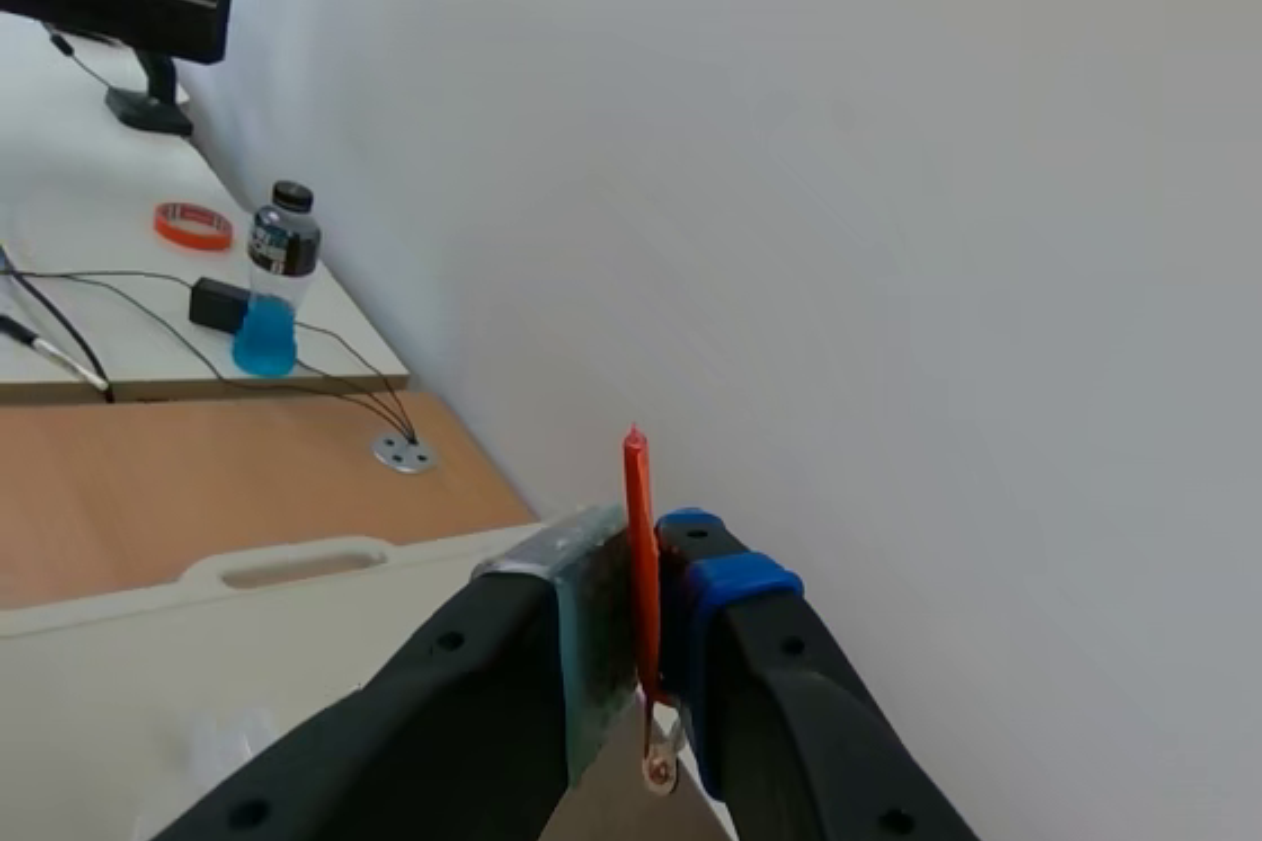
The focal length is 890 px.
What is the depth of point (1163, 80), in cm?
55.4
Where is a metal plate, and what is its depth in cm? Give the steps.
Position in the image: (413, 458)
Opposite edges: (373, 442), (436, 465)
Span in pixels = √((436 − 373)² + (465 − 442)²) = 67 px
True span ≈ 7.5 cm
Depth = focal length × true span / span in pixels = 890 × 7.5 / 67 = 99.6 cm
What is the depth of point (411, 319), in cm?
115.8
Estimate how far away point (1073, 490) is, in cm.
63.2
